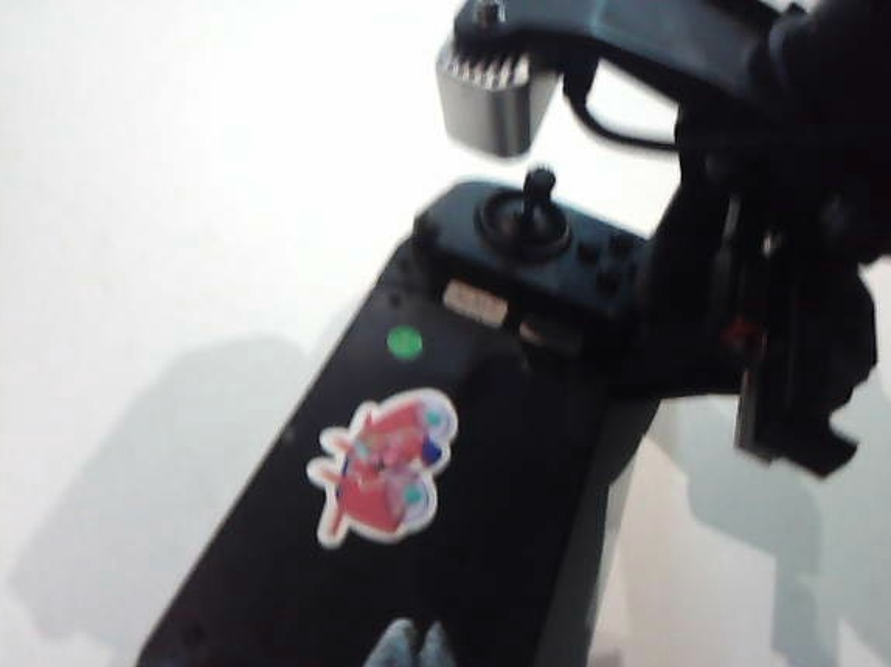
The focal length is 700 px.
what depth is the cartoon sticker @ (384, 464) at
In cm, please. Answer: 18.3 centimetres
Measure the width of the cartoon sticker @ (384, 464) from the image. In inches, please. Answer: 1.4 inches
